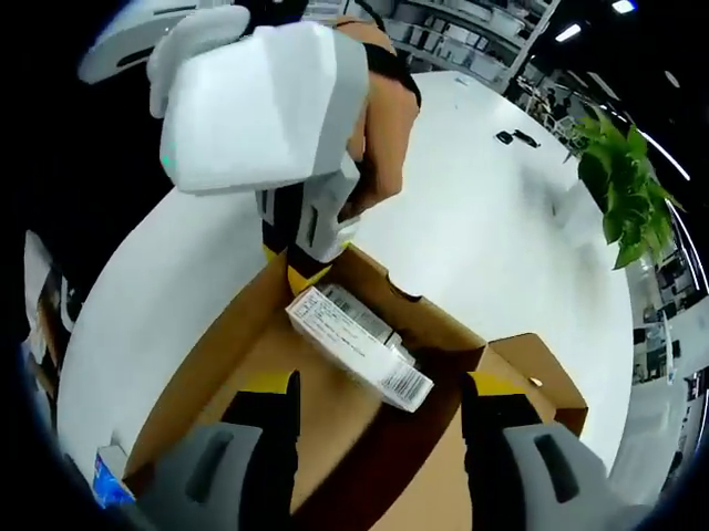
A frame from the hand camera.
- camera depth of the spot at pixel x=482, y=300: 0.28 m.
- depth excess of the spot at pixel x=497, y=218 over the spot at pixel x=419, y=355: 0.15 m.
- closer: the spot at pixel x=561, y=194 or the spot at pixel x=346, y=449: The spot at pixel x=346, y=449.
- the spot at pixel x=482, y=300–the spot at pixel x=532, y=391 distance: 0.14 m.
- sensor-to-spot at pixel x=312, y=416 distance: 0.18 m.
